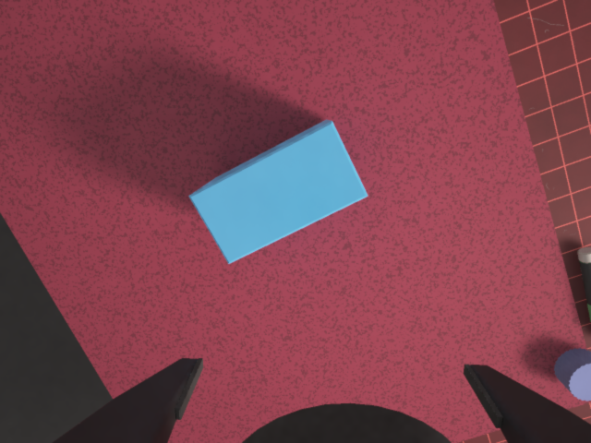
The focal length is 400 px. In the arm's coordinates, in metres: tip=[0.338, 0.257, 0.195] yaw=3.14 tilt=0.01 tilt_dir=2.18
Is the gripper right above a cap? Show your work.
Cap: at (575, 372)
Spot straight below the gripper: (319, 235)
Offset right in the picture: about 0.214 m
Offset up in the picture: about -0.109 m
Picture right, in the arm's axes = (cos(yaw), sin(yaw)) = (cos(3.14), sin(3.14)) = (-1.000, 0.002)
Picture up, in the arm's axes = (-sin(yaw), cos(yaw)) = (-0.002, -1.000)
Move = offset right * picture right + offset up * picture up = 0.214 * (-1.000, 0.002) + (-0.109) * (-0.002, -1.000) = (-0.214, 0.109) m
New position = tip + move = (0.338, 0.257) + (-0.214, 0.109) = (0.124, 0.366) m
Distance to move = sqrt((-0.214)^2 + 0.109^2) = 0.240 m
Lined up (within 0.02 m)? 0.240 >= 0.02, so no
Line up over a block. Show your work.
Block: at (279, 192)
Spot straight below the gripper: (319, 235)
Offset right in the picture: about -0.027 m
Offset up in the picture: about 0.052 m
Picture right, in the arm's axes = (cos(yaw), sin(yaw)) = (cos(3.14), sin(3.14)) = (-1.000, 0.002)
Picture up, in the arm's axes = (-sin(yaw), cos(yaw)) = (-0.002, -1.000)
Move = offset right * picture right + offset up * picture up = -0.027 * (-1.000, 0.002) + 0.052 * (-0.002, -1.000) = (0.027, -0.052) m
New position = tip + move = (0.338, 0.257) + (0.027, -0.052) = (0.365, 0.205) m
Distance to move = sqrt(0.027^2 + (-0.052)^2) = 0.059 m
Lined up to begin with (within 0.02 m)? 0.059 >= 0.02, so no
